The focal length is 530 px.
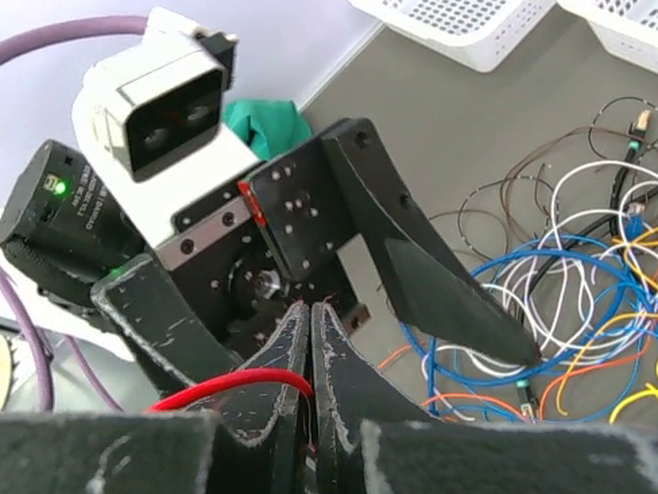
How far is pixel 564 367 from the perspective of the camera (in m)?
0.479

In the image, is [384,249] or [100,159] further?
[384,249]

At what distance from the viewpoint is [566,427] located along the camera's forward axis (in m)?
0.034

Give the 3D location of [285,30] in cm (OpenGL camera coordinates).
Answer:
(-6.5, 32.1, -77.8)

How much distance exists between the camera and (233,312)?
0.215 meters

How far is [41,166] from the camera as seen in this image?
228 mm

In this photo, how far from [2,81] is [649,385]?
75.2 centimetres

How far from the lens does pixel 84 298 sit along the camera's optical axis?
0.309 m

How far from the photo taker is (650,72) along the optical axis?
55.2cm

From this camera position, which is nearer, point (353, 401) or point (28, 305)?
point (353, 401)

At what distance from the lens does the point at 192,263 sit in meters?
0.202

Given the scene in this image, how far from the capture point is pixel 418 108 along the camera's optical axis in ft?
2.237

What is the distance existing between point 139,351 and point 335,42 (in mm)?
746

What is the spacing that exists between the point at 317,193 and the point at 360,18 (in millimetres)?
675

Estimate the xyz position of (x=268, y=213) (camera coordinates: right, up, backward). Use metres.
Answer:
(-0.024, 0.013, -0.211)

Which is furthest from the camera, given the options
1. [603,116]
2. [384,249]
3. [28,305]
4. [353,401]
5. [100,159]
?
[603,116]

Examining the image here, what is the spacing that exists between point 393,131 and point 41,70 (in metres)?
0.443

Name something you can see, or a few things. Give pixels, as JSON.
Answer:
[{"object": "thin red cable", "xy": [224, 385]}]
